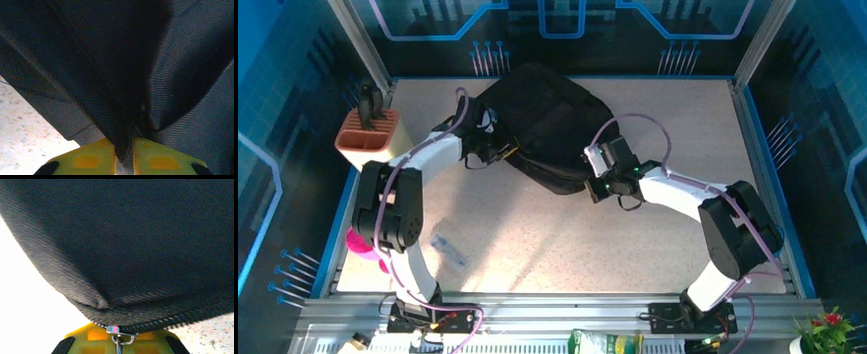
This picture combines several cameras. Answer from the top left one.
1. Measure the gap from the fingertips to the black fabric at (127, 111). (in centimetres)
2.0 cm
